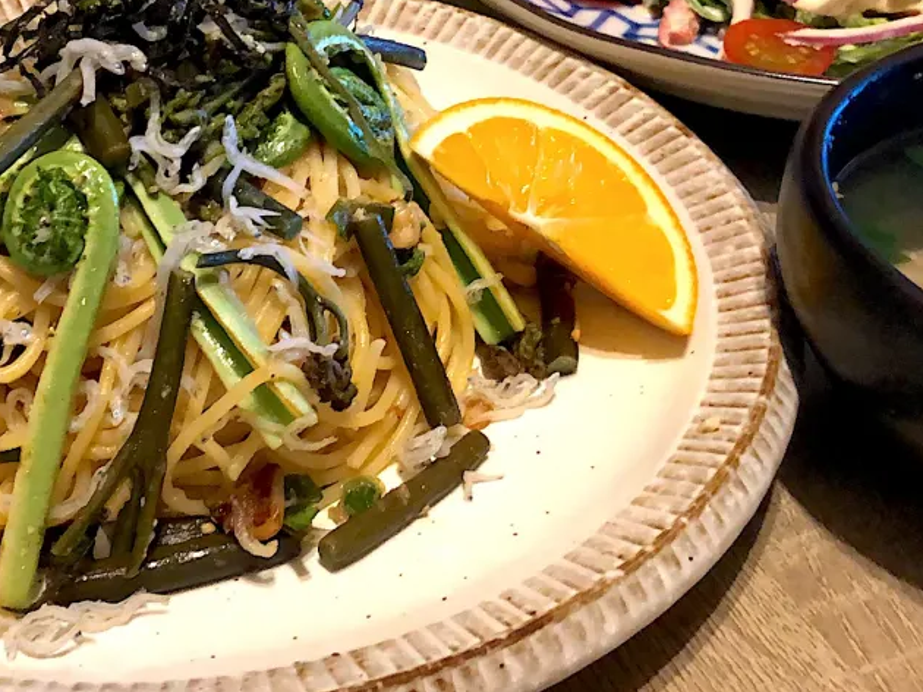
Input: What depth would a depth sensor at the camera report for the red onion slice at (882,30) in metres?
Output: 0.48 m.
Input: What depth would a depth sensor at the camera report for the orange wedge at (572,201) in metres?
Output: 0.40 m.
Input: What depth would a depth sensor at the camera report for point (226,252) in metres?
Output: 0.36 m.
